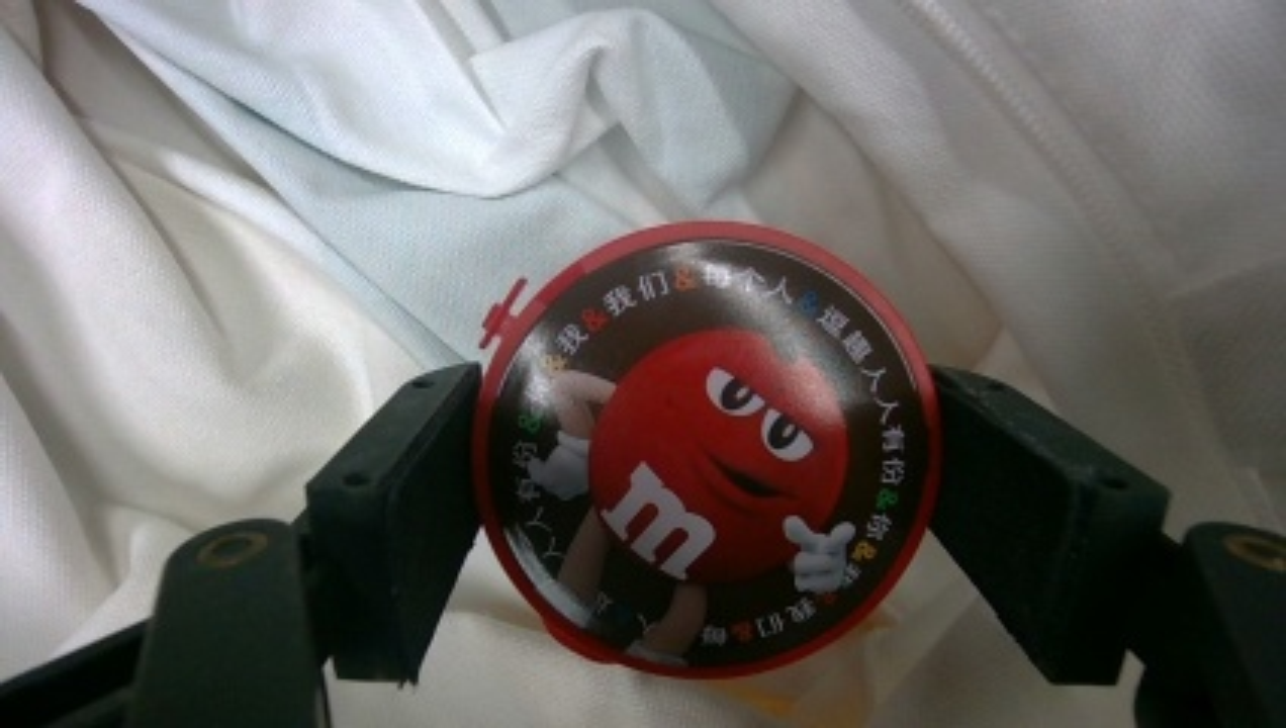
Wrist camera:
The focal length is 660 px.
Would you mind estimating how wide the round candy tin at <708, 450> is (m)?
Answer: approx. 0.055m
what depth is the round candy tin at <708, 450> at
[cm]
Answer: approx. 7.6cm
